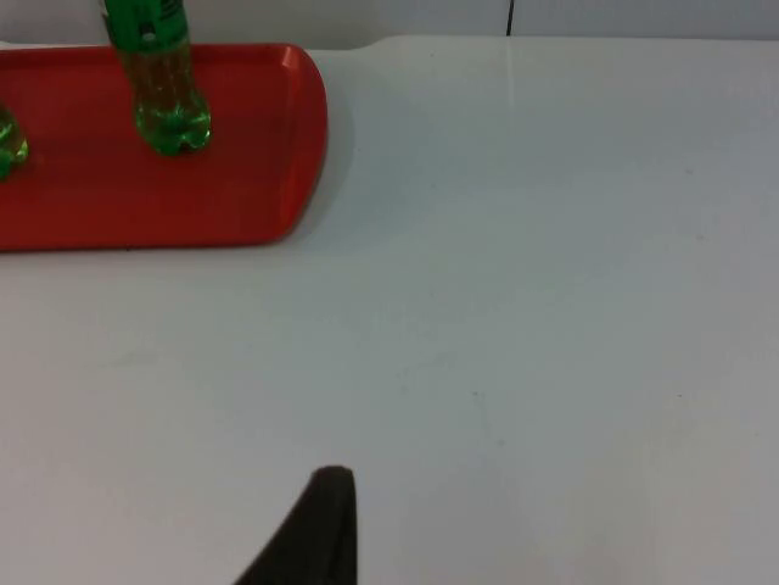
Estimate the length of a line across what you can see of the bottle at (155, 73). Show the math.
Actual size ≈ 4.7 cm
Edge pixels: (129, 80), (190, 64)
Apparent size = √((190 - 129)² + (80 - 64)²) = 63 px
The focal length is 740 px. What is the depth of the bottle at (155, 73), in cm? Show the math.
Distance = focal length × actual size / apparent size = 740 × 4.7 / 63 = 55.2 cm
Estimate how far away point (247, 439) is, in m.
0.445
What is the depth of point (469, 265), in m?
0.535
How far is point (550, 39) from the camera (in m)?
0.729
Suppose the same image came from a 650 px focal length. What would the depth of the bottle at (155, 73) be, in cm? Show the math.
Distance = focal length × actual size / apparent size = 650 × 4.7 / 63 = 48.5 cm
